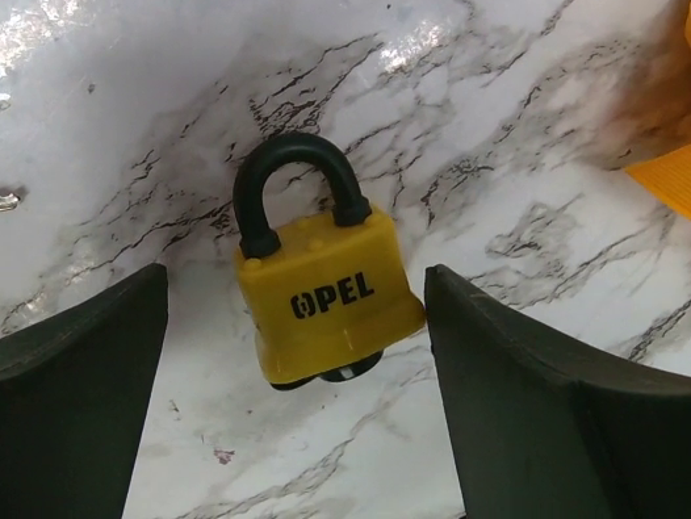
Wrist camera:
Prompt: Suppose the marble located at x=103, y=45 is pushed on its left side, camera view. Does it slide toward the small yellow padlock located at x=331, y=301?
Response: yes

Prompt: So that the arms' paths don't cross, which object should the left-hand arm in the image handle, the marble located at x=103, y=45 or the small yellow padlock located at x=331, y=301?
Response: the marble

